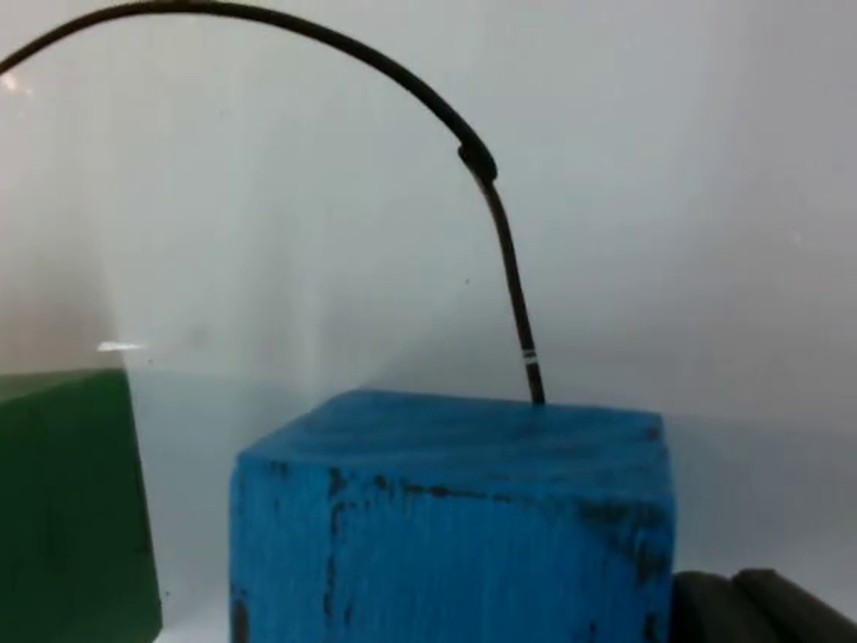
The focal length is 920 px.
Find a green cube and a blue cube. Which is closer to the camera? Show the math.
Green cube: pixel (23, 592), depth ~ 13.1 cm
Blue cube: pixel (451, 560), depth ~ 10.0 cm
Depths: 10.0 < 13.1
Closer: blue cube
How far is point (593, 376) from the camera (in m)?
0.141
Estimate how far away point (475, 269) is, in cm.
14.3
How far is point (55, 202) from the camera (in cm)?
16.3
